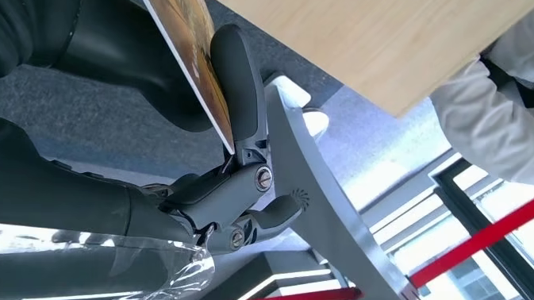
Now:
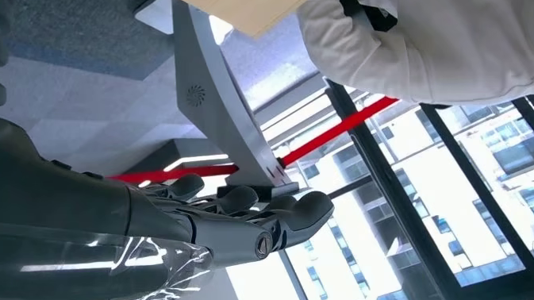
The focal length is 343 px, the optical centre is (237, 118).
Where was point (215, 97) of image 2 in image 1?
[322, 200]
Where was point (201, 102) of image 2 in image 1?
[306, 208]
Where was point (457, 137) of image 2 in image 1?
out of view
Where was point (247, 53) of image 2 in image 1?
[341, 152]
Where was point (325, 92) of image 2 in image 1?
[434, 192]
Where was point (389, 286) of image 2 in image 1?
out of view
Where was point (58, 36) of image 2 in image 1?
[154, 144]
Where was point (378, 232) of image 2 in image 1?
out of view
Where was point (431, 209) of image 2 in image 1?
out of view
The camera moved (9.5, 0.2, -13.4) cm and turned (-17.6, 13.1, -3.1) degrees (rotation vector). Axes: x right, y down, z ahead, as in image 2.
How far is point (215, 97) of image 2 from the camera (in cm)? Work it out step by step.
Match in image 1: (322, 200)
Lens distortion: small
Without the rotation = (322, 200) rotated by (17.6, -13.1, 3.1) degrees = (239, 94)
Disparity in x = 239 - 215 = 24 px
Pixels from centre = 239 - 237 = 2 px
Depth = (focal length * move right - pixels from centre * move ahead) / disparity = (343 * 9.5 - 2 * (-13.4)) / 24 = (3258.5 - (-26.8)) / 24 = 3285.3 / 24 = 136.9 cm
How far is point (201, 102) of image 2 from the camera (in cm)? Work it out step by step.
Match in image 1: (306, 208)
Lens distortion: small
Without the rotation = (306, 208) rotated by (17.6, -13.1, 3.1) degrees = (223, 101)
Disparity in x = 223 - 201 = 22 px
Pixels from centre = 223 - 237 = -14 px
Depth = (focal length * move right - pixels from centre * move ahead) / disparity = (343 * 9.5 - (-14) * (-13.4)) / 22 = (3258.5 - 187.6) / 22 = 3070.9 / 22 = 139.6 cm
